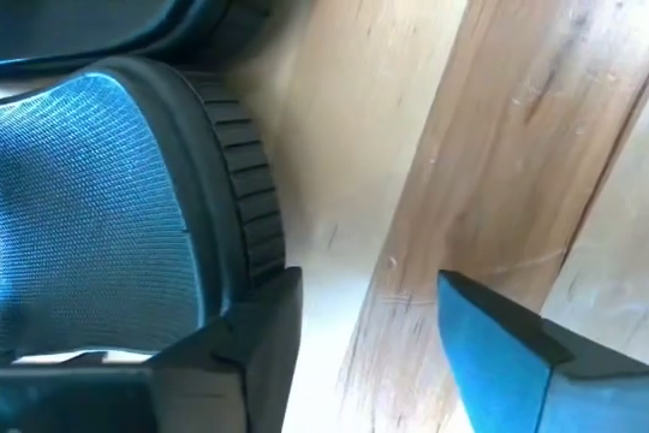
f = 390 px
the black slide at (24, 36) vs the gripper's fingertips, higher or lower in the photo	higher
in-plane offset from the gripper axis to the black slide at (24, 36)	left: 10.7 cm and up: 6.8 cm
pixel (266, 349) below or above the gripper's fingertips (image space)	below
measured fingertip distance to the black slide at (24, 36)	13.1 cm
